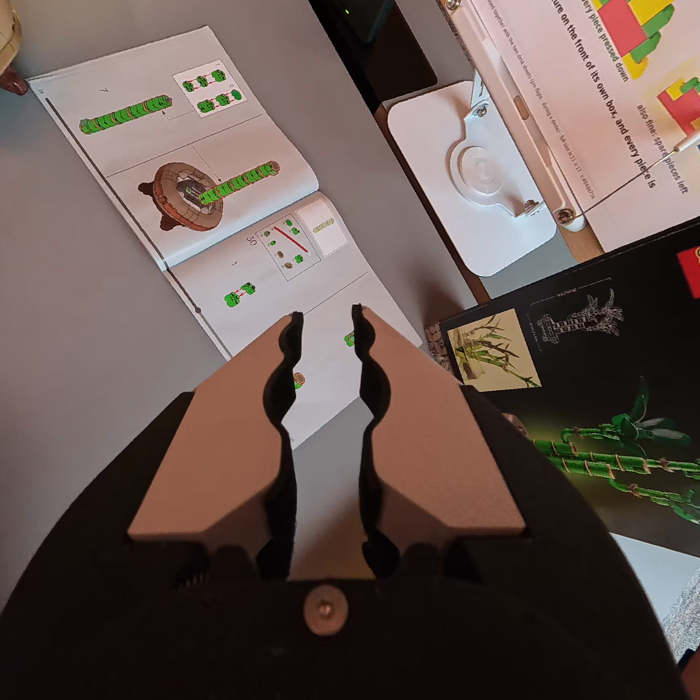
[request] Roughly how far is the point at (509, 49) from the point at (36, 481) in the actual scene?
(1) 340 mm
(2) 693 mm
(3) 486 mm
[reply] 3
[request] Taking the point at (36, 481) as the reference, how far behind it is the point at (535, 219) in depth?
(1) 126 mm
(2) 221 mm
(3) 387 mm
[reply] 2
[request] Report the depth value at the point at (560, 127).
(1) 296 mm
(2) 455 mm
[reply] 1
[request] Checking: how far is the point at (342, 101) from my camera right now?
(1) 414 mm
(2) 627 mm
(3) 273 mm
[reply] 1
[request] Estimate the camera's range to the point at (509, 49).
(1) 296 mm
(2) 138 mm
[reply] 1
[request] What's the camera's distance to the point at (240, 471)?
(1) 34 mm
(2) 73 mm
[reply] 2
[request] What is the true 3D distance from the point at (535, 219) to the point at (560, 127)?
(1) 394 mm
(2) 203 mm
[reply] 2
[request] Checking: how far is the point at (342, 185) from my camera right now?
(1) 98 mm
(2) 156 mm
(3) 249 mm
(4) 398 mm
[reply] 4
